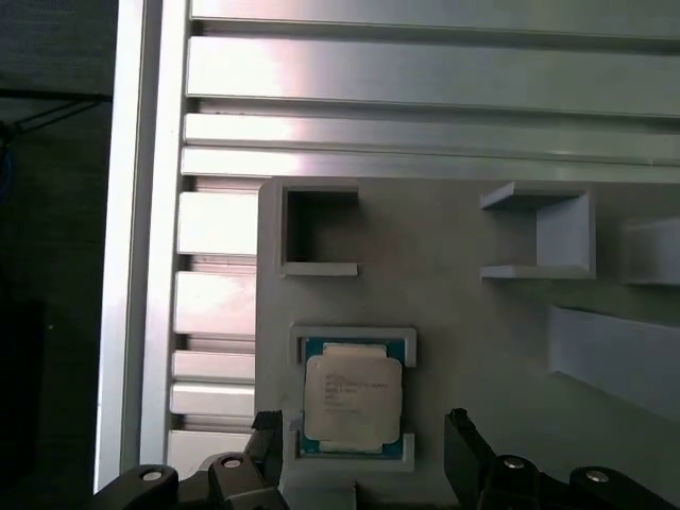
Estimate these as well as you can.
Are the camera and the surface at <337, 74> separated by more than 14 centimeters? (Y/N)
Y
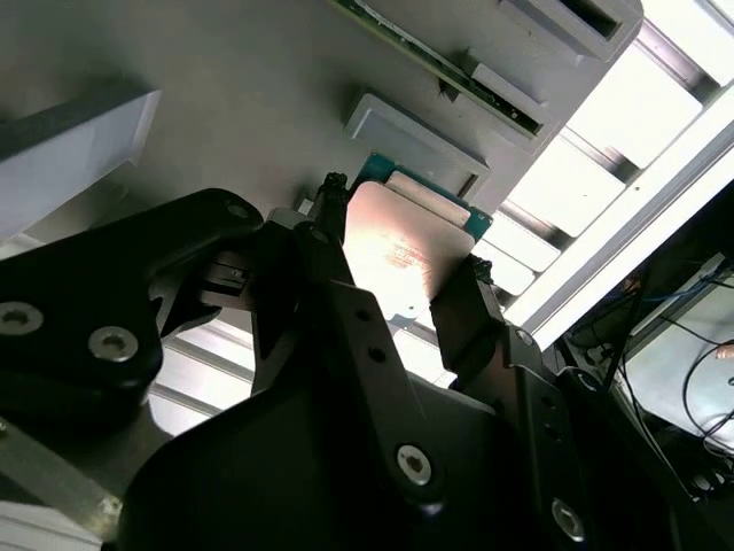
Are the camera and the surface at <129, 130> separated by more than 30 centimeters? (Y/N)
N
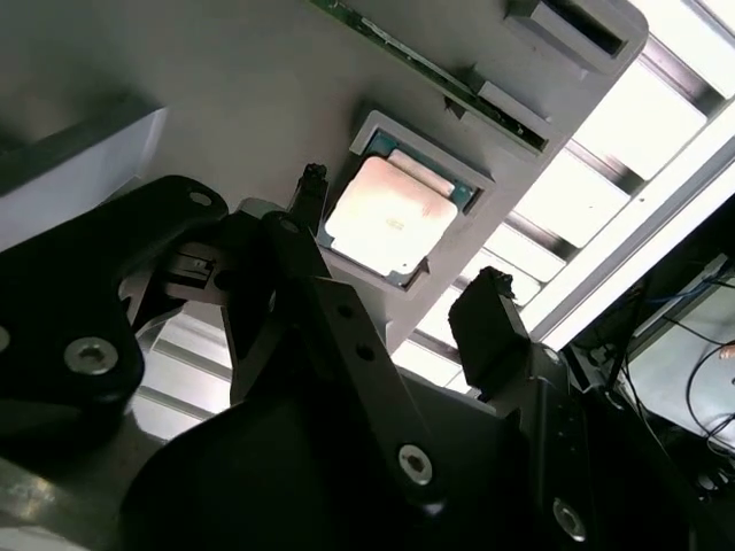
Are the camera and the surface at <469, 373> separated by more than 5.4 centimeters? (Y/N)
Y
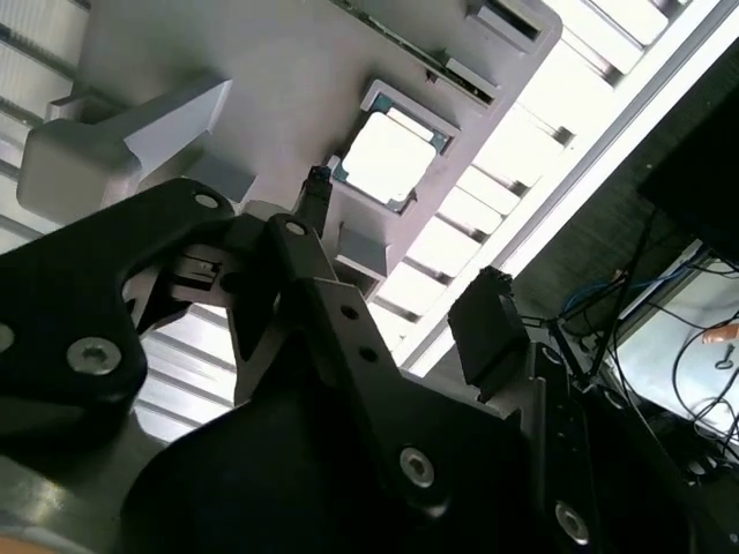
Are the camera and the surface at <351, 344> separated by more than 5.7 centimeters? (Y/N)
Y
